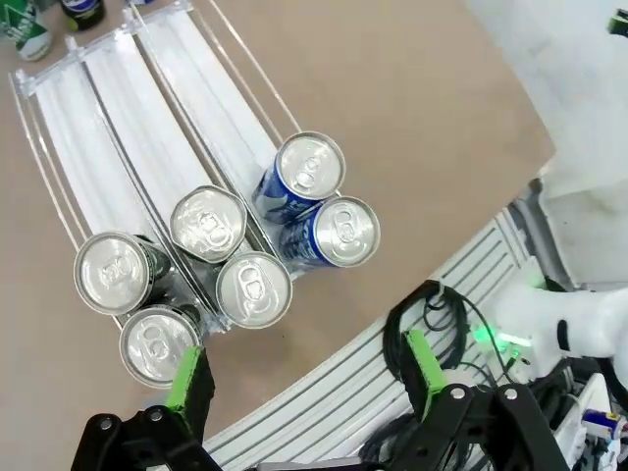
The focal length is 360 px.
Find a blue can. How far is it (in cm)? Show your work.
Location: (337, 235)
Opposite edges: (329, 199), (329, 265)
Size in the image = 265 − 199 = 66 px
Physical size ≈ 4.7 cm
Distance = focal length × physical size ÷ size in the image = 360 × 4.7 ÷ 66 = 25.6 cm
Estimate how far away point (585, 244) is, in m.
1.471
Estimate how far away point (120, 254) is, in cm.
20.3
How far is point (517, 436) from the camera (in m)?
0.077
